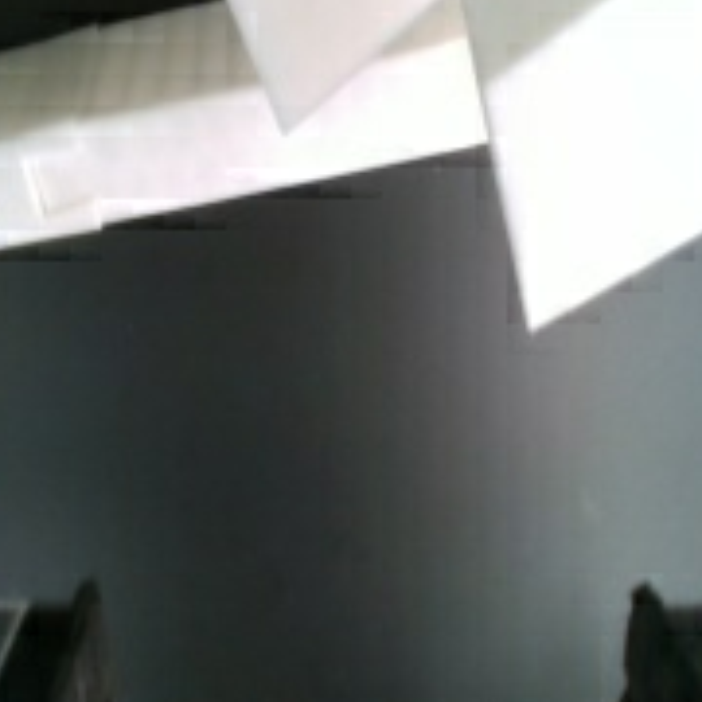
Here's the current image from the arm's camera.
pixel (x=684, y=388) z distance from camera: 27.4 cm
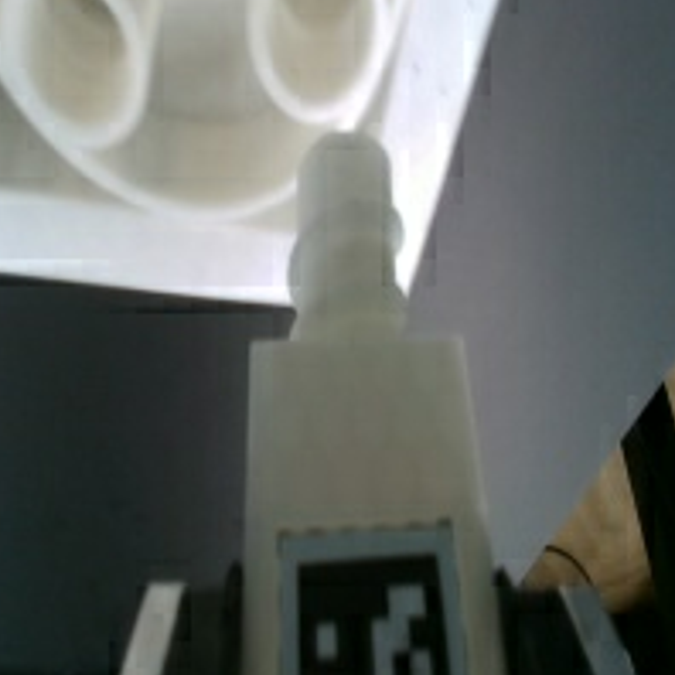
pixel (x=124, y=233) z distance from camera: 15.4 cm
